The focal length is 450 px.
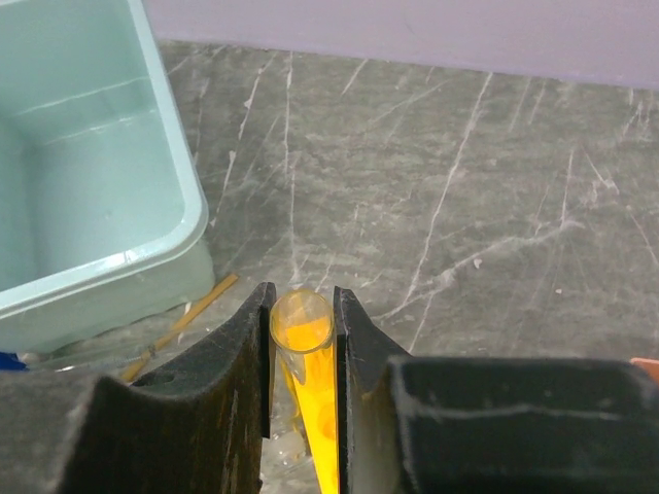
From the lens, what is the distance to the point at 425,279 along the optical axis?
0.42 metres

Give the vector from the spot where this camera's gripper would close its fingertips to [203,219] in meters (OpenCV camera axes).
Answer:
(-0.074, -0.035, 0.135)

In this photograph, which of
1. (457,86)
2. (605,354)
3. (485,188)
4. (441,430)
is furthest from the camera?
(457,86)

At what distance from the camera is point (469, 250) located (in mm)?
429

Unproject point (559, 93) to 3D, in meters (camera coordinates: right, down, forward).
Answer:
(0.266, -0.178, 0.515)

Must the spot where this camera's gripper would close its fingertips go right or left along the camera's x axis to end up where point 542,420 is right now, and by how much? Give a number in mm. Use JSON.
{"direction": "right", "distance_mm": 22}

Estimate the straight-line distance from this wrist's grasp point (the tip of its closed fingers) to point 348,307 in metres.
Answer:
0.03

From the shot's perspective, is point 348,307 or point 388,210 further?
point 388,210

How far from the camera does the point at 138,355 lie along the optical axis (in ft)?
1.27

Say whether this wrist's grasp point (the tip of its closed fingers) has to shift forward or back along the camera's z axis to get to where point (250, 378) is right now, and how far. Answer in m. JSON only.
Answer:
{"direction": "back", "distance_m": 0.052}

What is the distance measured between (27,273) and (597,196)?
56.3 centimetres

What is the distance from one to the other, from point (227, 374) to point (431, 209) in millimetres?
395

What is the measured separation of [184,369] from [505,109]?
1.679 feet

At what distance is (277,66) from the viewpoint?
0.54 m

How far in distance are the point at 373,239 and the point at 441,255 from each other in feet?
0.22

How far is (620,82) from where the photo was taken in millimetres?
517

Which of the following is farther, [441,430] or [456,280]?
[456,280]

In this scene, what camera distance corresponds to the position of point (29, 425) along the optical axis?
0.03 m

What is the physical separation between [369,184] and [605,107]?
0.29 m

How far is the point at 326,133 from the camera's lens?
1.612 feet

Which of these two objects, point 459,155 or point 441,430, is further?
point 459,155

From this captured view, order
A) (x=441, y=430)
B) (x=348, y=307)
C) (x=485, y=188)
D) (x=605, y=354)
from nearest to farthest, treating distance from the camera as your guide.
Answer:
(x=441, y=430)
(x=348, y=307)
(x=605, y=354)
(x=485, y=188)

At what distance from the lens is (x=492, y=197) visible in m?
0.45

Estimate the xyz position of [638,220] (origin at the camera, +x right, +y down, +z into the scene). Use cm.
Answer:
(30.8, -2.6, 44.2)

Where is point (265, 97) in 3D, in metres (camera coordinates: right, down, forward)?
(-0.075, -0.173, 0.515)

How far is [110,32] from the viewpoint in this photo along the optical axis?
1.380 feet

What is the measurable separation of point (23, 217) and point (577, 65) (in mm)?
619
